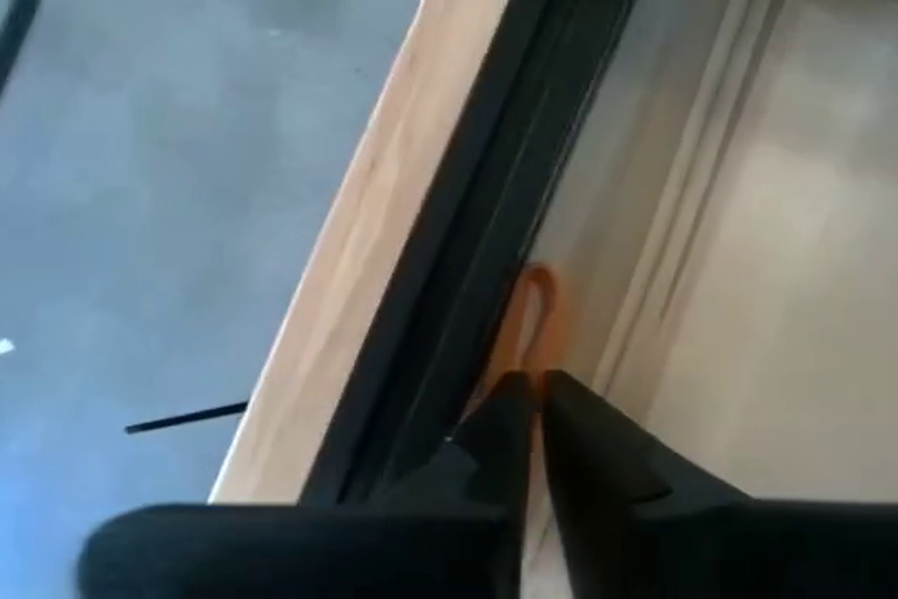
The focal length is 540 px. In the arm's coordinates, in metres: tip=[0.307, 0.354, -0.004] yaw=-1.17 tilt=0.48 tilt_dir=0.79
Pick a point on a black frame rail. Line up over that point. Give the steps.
Black frame rail: at (456, 283)
Going straight down, the gripper lands at: (541, 397)
Gap right in the image ≈ -0.013 m
Gap up in the image ≈ 0.022 m
Image right, in the arm's axes = (cos(yaw), sin(yaw)) = (cos(-1.17), sin(-1.17)) = (0.390, -0.921)
Image up, in the arm's axes = (-sin(yaw), cos(yaw)) = (0.921, 0.390)
Move = gap right · image right + gap up · image up = -0.013 · (0.390, -0.921) + 0.022 · (0.921, 0.390) = (0.015, 0.021) m
New position = tip + move = (0.307, 0.354) + (0.015, 0.021) = (0.322, 0.375) m
Length of the move = √(0.015² + 0.021²) = 0.026 m
Lined up already (within 0.02 m)? 0.026 ≥ 0.02, so no
